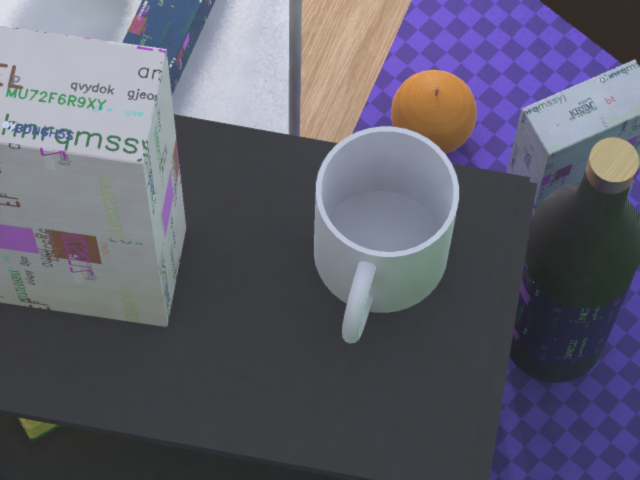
The Euclidean distance from the mug at (383, 213) to pixel (259, 98) measures 0.38 meters.
The 3D distance between the bottle at (578, 268) and pixel (67, 16) comes to 0.50 meters.
From the viewpoint of this photo, the bottle at (578, 268) is 1.31 meters away.
The range from the camera to the mug at (383, 213) is 1.21 meters.
